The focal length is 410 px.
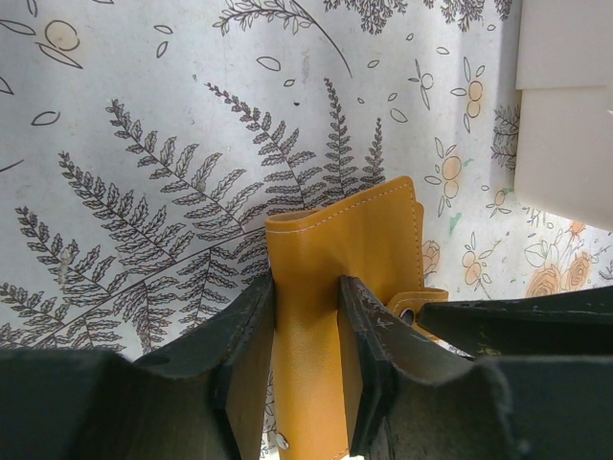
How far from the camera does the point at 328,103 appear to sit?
0.150m

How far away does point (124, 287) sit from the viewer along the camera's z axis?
12.7 cm

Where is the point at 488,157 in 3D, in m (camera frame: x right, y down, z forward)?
(0.090, -0.036, 0.201)

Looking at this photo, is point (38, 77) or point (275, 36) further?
point (275, 36)

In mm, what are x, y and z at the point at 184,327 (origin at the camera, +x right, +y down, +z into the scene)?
(-41, 33, 139)

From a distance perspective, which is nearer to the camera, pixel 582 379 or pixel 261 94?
pixel 582 379

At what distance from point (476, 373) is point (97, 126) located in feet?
0.379

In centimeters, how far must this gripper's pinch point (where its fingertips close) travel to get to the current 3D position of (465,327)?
6.1

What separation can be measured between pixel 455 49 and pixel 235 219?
0.396 ft

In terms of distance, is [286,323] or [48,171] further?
[286,323]

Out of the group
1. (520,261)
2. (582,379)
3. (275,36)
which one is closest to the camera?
(582,379)

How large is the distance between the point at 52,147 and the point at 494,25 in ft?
0.605

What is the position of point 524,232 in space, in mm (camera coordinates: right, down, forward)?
(124, 1, 231)

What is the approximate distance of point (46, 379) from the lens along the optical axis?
0.032 metres

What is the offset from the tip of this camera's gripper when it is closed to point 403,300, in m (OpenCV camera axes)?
(0.038, 0.008, 0.014)

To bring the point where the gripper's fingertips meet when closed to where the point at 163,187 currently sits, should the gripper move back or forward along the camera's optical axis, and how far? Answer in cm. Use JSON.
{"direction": "back", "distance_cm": 2.3}

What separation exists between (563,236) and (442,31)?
0.160 m

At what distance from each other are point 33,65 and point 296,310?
0.330 ft

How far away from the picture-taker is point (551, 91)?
184 millimetres

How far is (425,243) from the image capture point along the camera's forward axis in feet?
0.627

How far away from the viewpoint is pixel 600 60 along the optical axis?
0.537ft

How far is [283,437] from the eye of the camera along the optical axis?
0.159 meters

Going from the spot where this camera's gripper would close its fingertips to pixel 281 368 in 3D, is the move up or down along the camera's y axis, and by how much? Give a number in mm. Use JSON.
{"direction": "down", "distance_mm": 29}

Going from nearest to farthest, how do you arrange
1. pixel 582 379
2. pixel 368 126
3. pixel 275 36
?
pixel 582 379 → pixel 275 36 → pixel 368 126

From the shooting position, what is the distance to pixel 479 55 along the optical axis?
18.4 centimetres

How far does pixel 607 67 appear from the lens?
0.531 feet

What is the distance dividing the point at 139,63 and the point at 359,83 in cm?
7.7
